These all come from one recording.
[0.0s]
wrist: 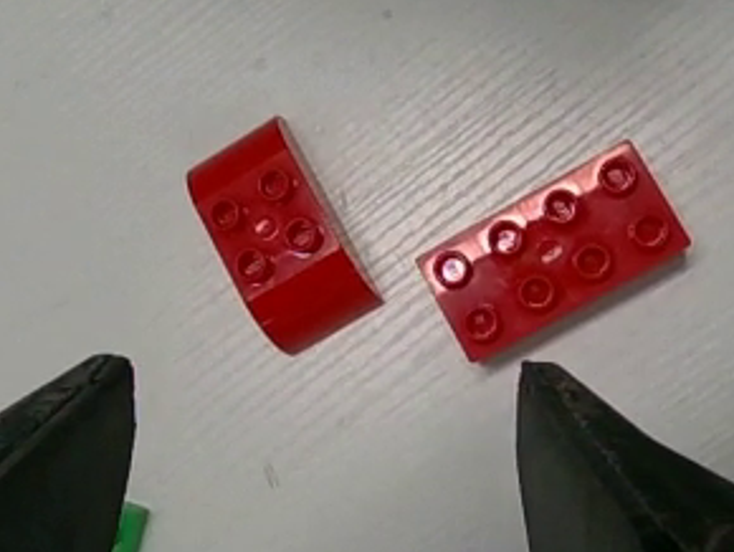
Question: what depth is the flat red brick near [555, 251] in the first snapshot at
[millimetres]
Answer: Around 256 mm.

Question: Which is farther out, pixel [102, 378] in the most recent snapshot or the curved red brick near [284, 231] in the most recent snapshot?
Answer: The curved red brick near [284, 231] in the most recent snapshot.

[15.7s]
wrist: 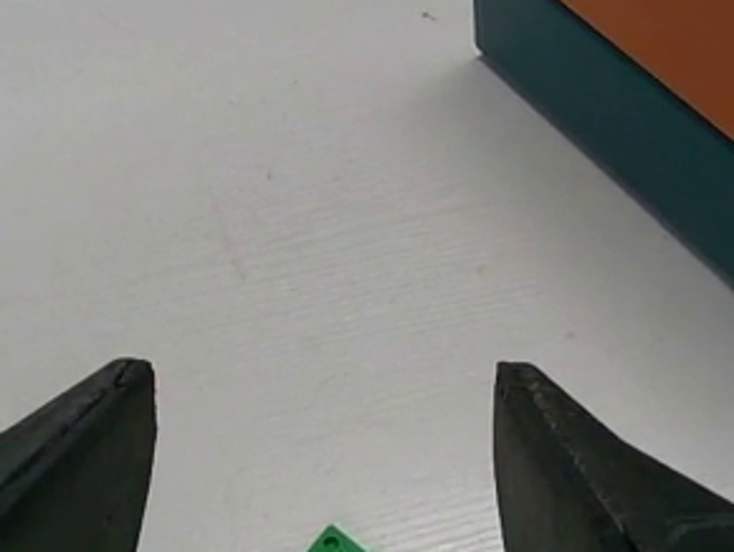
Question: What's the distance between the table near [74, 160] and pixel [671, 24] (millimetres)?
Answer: Around 329 mm.

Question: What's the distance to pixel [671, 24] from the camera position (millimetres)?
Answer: Around 390 mm.

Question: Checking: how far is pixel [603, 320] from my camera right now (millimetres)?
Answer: Around 461 mm.

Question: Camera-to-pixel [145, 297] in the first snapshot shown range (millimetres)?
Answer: Around 300 mm.

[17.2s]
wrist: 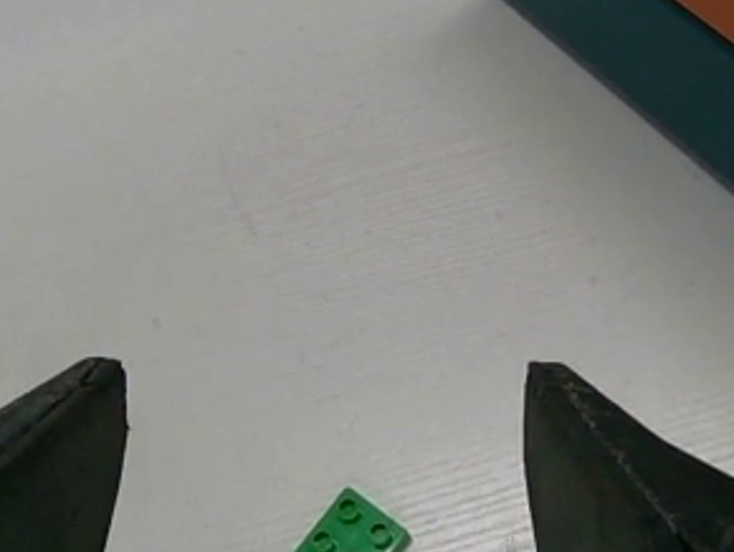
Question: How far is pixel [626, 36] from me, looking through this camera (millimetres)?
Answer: Around 438 mm.

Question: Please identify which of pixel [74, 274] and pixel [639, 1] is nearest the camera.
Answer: Pixel [639, 1].

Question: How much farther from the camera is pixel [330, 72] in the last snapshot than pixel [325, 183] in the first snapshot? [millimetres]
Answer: 231 mm.

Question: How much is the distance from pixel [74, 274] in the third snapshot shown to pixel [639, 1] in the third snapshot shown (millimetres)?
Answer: Around 291 mm.

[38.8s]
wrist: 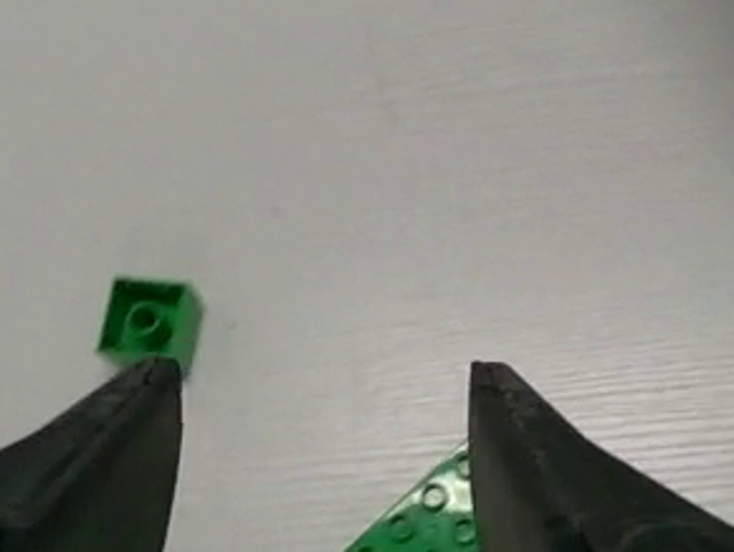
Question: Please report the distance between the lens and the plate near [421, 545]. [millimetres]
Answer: Around 353 mm.

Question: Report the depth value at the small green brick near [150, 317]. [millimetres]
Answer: Around 393 mm.

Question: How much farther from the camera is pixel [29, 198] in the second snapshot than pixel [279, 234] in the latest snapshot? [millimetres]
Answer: 127 mm.

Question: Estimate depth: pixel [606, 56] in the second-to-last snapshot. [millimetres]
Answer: Around 466 mm.

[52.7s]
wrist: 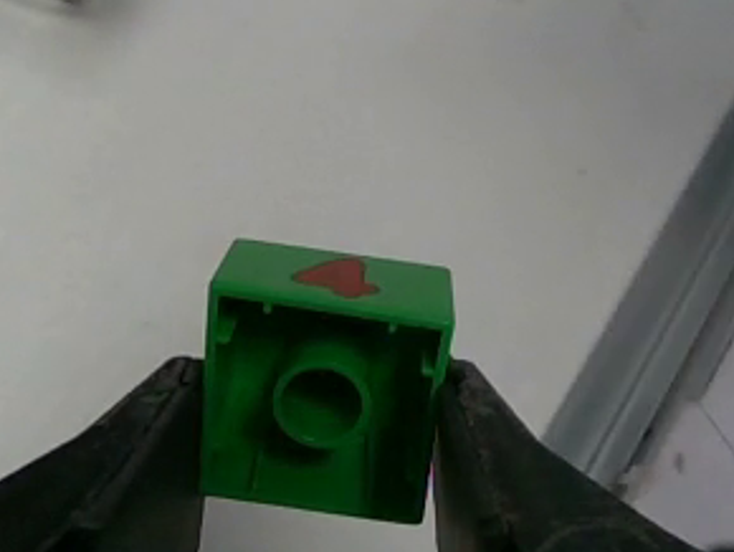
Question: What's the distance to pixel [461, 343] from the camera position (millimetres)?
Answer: Around 340 mm.

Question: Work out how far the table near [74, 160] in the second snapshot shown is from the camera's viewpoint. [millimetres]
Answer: Around 554 mm.

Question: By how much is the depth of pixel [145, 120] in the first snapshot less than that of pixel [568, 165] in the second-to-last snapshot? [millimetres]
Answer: 103 mm.

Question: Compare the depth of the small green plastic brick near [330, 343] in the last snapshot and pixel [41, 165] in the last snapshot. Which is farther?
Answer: Pixel [41, 165] in the last snapshot.

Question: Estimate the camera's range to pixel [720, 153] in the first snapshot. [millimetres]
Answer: Around 268 mm.

